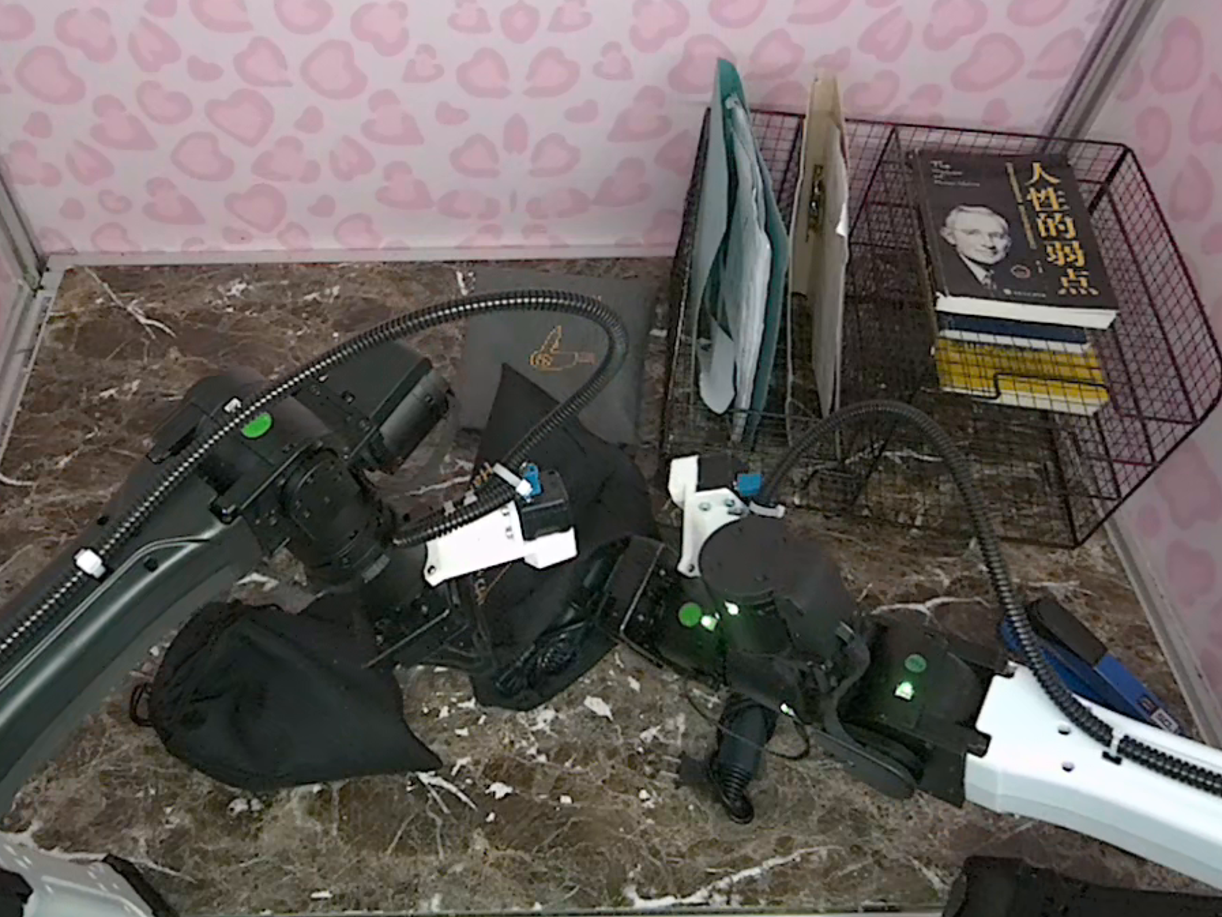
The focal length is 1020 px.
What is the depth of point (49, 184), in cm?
119.8
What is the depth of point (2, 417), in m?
1.120
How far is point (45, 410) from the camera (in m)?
1.104
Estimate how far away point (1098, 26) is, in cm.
103.8
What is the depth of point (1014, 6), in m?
1.027
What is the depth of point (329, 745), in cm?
80.6
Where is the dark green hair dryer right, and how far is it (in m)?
(726, 769), 0.832 m
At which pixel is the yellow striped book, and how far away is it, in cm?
(1059, 361), 95.3 cm
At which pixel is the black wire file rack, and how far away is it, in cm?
(932, 290), 89.4 cm
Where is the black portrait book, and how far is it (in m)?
(1010, 232), 0.940 m
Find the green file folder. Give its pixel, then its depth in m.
(744, 330), 0.919 m
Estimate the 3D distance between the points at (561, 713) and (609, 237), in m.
0.598
